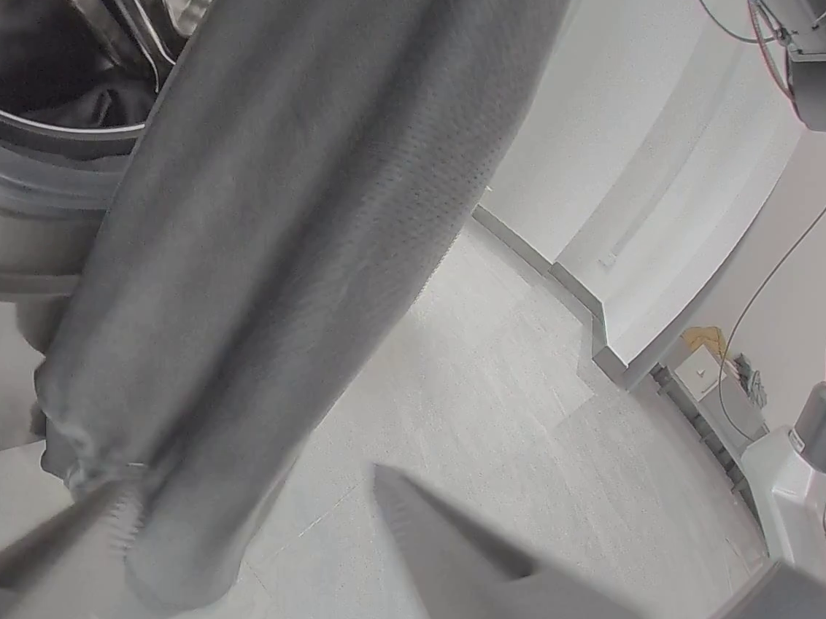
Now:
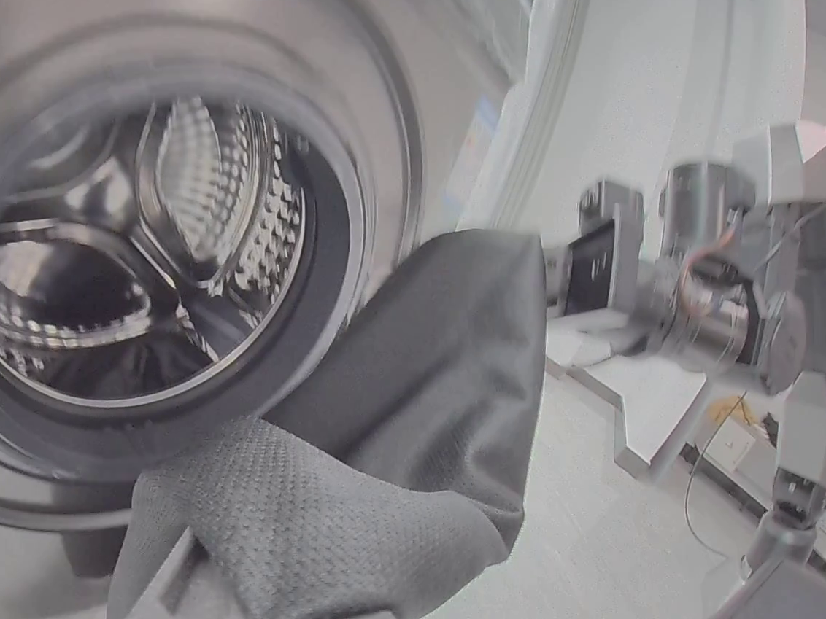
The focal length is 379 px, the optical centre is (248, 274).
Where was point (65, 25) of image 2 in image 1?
out of view
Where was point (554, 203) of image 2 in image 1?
[561, 95]
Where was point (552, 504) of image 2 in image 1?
[538, 384]
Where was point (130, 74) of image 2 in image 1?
out of view
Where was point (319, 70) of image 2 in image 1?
out of view
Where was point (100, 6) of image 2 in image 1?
out of view
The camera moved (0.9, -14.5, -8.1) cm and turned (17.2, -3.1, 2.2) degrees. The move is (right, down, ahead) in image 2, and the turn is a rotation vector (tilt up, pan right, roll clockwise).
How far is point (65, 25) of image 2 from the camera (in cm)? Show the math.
In image 1: out of view, so can't triangulate
Depth by eye ≈ 13.8 cm
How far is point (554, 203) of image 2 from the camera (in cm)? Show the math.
In image 1: (561, 95)
Lens distortion: too large to triangulate
Depth by eye ≈ 184.1 cm
